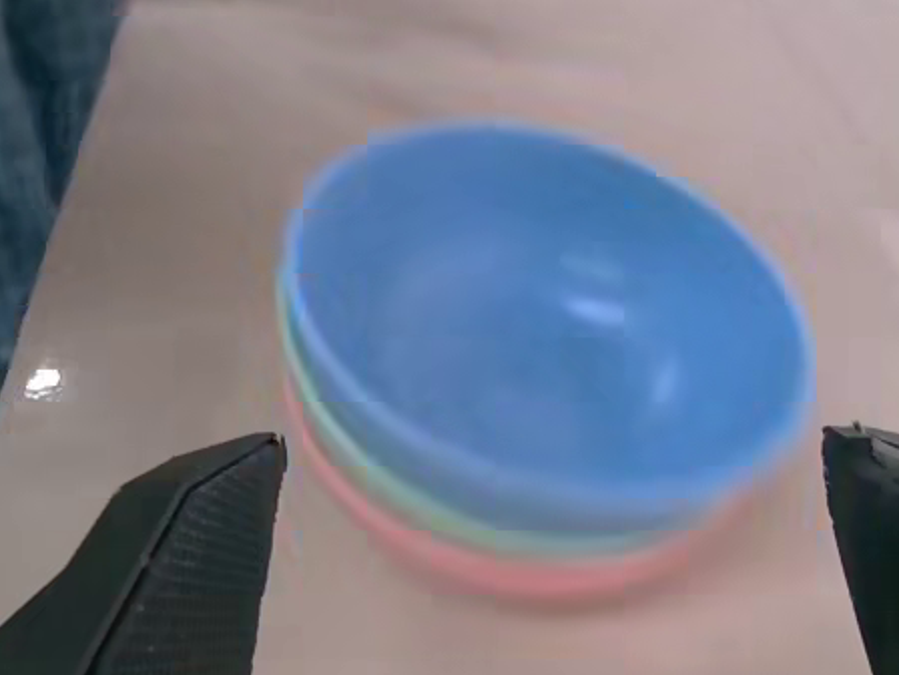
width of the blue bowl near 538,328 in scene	14 centimeters
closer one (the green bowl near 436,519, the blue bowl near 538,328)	the green bowl
